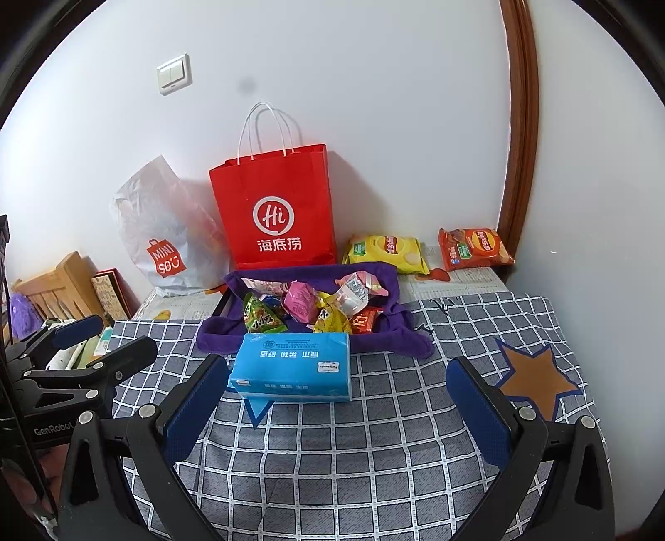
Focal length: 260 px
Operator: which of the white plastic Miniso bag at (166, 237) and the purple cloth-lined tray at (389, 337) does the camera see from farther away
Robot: the white plastic Miniso bag
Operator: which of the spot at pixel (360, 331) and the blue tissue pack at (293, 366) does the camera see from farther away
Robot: the spot at pixel (360, 331)
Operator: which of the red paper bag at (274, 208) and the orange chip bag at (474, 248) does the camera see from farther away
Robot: the orange chip bag
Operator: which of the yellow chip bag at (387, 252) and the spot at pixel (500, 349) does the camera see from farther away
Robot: the yellow chip bag at (387, 252)
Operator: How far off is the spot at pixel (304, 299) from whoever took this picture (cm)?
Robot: about 41 centimetres
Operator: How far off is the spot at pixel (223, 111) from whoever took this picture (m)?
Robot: about 0.42 metres
